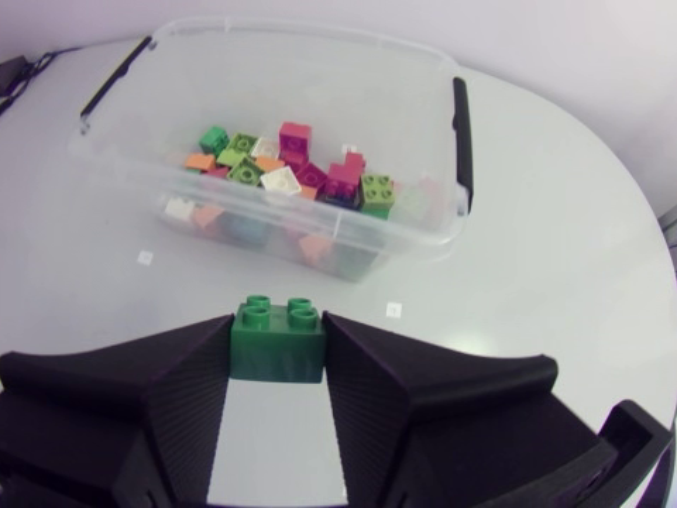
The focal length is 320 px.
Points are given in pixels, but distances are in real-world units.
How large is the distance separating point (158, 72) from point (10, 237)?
0.371m

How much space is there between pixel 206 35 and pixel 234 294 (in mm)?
265

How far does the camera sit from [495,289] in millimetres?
349

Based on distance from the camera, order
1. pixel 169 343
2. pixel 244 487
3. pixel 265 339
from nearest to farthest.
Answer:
pixel 169 343 < pixel 265 339 < pixel 244 487

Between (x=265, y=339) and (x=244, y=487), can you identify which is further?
(x=244, y=487)

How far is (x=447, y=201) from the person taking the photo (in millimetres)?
182

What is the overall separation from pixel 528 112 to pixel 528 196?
20.2 centimetres

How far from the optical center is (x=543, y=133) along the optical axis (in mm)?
459

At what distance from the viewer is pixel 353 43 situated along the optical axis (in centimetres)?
23.6

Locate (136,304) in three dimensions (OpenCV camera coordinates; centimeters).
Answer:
(-22.0, 5.9, 30.0)

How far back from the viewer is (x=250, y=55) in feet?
0.846

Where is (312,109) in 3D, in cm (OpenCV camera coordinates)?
(-2.4, -15.2, 31.4)

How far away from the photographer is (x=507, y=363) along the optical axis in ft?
0.168

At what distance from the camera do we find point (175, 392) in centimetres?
4.8

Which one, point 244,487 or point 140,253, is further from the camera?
point 140,253

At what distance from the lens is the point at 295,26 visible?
0.229 meters

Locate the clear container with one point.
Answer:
(309,23)

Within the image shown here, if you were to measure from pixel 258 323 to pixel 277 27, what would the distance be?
0.859 ft
